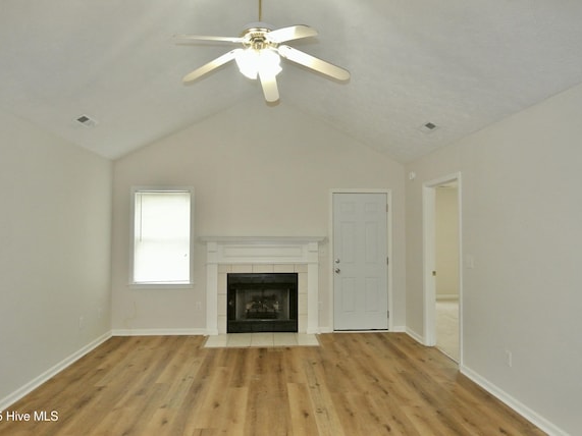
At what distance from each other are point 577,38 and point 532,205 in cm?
125

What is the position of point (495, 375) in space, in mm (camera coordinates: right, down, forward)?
(1872, 1440, 3357)

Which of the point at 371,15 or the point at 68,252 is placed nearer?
the point at 371,15

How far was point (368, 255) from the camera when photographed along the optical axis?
556cm

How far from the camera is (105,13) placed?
256cm

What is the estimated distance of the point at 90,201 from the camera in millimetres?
4597

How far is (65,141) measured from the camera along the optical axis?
403 centimetres

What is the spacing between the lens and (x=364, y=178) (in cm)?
559

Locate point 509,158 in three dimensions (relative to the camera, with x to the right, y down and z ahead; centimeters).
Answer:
(192, -52, 324)

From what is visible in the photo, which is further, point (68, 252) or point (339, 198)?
point (339, 198)

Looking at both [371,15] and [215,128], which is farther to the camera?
[215,128]

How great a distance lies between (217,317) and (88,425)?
2.55 meters

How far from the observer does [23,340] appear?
3.31 metres

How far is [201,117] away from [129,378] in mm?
3503

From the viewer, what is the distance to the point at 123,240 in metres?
5.33

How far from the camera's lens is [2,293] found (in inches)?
120

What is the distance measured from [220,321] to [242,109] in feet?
10.3

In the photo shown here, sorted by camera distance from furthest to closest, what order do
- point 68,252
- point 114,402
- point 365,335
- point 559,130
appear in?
point 365,335
point 68,252
point 114,402
point 559,130

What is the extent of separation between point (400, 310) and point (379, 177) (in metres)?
2.03

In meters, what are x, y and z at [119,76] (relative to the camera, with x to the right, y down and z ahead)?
(-1.57, -1.29, 3.37)

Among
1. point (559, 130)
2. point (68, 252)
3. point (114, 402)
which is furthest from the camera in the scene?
point (68, 252)

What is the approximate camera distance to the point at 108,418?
2922 millimetres

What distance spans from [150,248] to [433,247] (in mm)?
3985
